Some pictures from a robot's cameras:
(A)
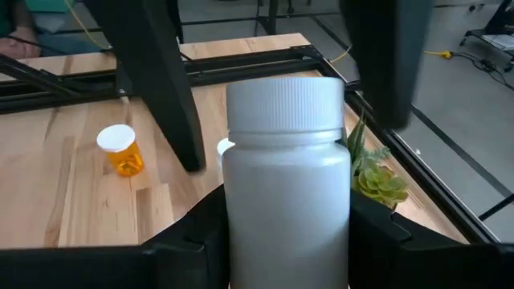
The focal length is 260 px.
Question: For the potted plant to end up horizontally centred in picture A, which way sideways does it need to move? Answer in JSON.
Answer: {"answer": "left"}

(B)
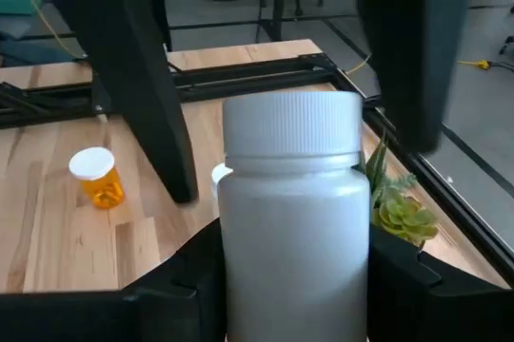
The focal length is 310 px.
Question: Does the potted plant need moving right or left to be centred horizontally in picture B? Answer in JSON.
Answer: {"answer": "left"}

